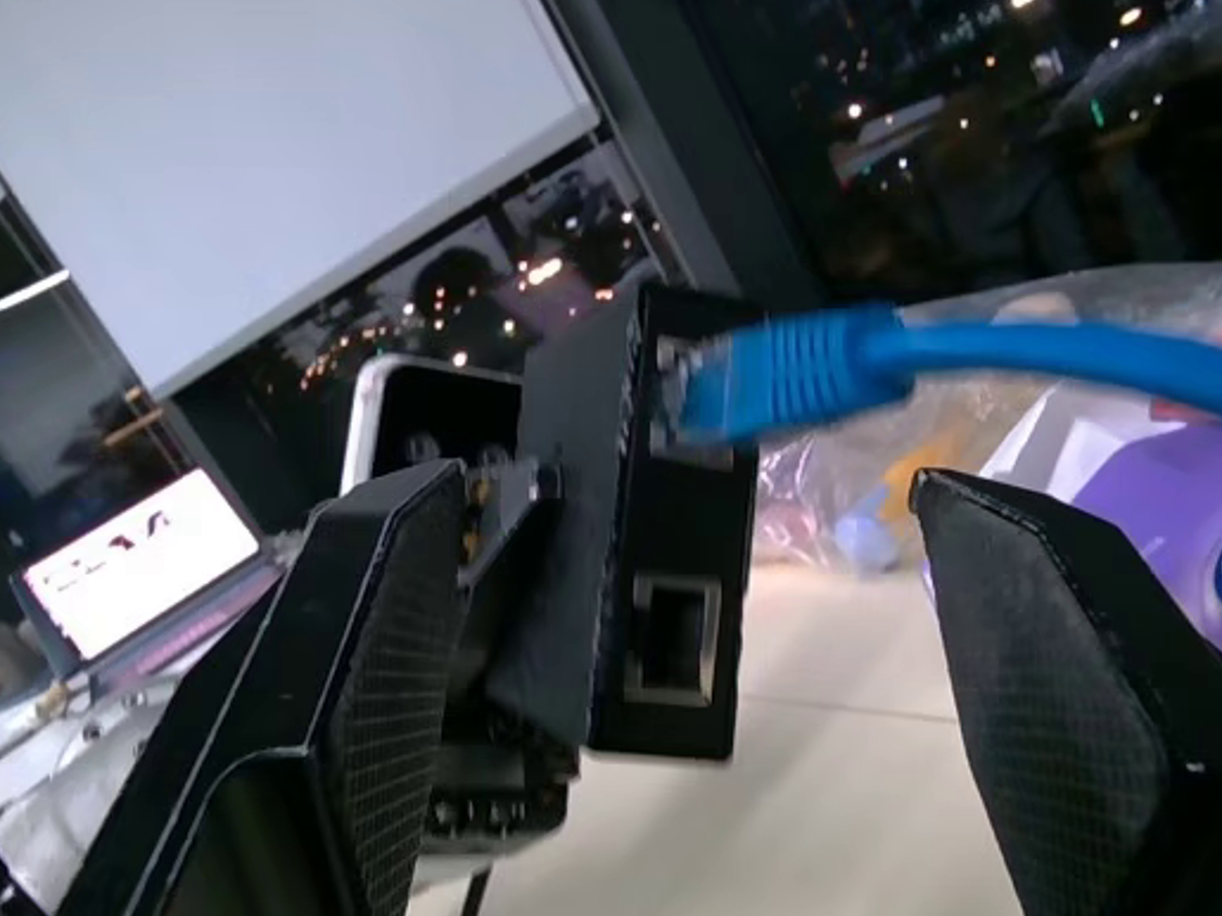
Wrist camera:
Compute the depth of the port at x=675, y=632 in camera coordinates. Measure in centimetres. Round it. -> 12 cm, roughly.
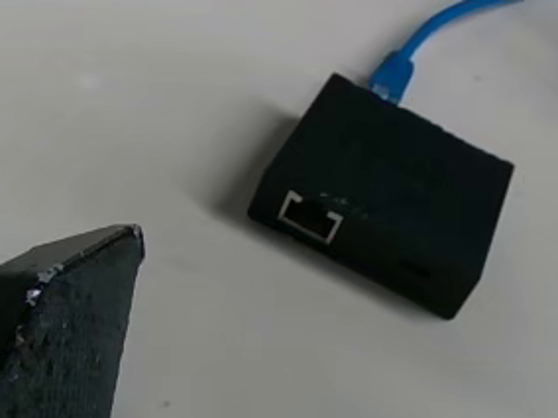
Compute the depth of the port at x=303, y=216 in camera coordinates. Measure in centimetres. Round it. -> 18 cm, roughly.
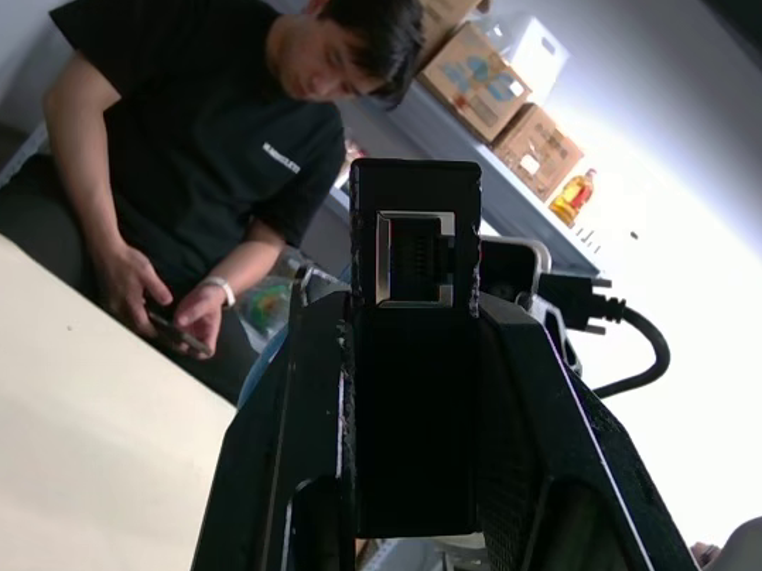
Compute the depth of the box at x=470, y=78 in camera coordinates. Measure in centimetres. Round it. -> 144 cm, roughly.
